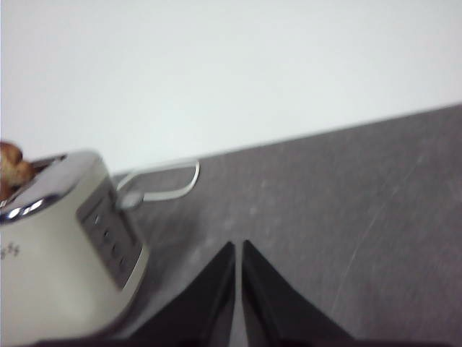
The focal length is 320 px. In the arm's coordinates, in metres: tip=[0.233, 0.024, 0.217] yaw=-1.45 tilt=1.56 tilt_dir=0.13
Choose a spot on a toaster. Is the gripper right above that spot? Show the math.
Toaster: pixel (74, 260)
Spot straight below the gripper: below the image
Gap right in the image ~ -0.185 m
Gap up in the image ~ 0.156 m
Image right, in the arm's axes = (cos(yaw), sin(yaw)) = (cos(-1.45), sin(-1.45)) = (0.121, -0.993)
Image up, in the arm's axes = (-sin(yaw), cos(yaw)) = (0.993, 0.121)
Move = gap right * image right + gap up * image up = -0.185 * (0.121, -0.993) + 0.156 * (0.993, 0.121) = (0.133, 0.203) m
Goal = tip + move = (0.233, 0.024) + (0.133, 0.203) = (0.366, 0.227) m
Length of the move = sqrt(0.133**2 + 0.203**2) = 0.243 m
Lined up (within 0.02 m)? 0.243 >= 0.02, so no
